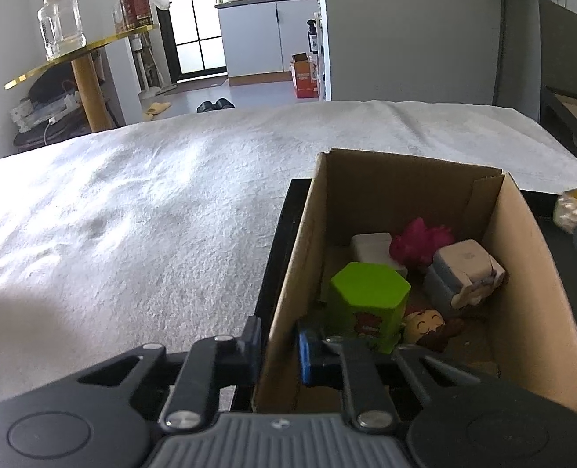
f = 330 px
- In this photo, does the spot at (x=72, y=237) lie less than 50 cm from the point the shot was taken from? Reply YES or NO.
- YES
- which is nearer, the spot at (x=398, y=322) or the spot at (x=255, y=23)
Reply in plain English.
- The nearer to the camera, of the spot at (x=398, y=322) and the spot at (x=255, y=23), is the spot at (x=398, y=322).
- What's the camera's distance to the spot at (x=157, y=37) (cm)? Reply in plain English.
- The camera sees the spot at (x=157, y=37) at a depth of 244.3 cm.
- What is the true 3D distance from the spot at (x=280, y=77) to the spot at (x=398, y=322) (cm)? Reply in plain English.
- distance from the spot at (x=280, y=77) to the spot at (x=398, y=322) is roughly 254.1 cm
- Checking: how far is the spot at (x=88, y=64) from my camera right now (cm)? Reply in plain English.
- From the viewpoint of this photo, the spot at (x=88, y=64) is 76.1 cm away.
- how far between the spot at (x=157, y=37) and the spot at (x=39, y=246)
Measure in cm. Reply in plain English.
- Between the spot at (x=157, y=37) and the spot at (x=39, y=246), the distance is 291.8 cm.
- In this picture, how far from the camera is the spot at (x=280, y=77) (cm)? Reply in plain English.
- The depth of the spot at (x=280, y=77) is 236.9 cm.
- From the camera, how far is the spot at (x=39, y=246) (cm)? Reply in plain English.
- The camera sees the spot at (x=39, y=246) at a depth of 34.4 cm.
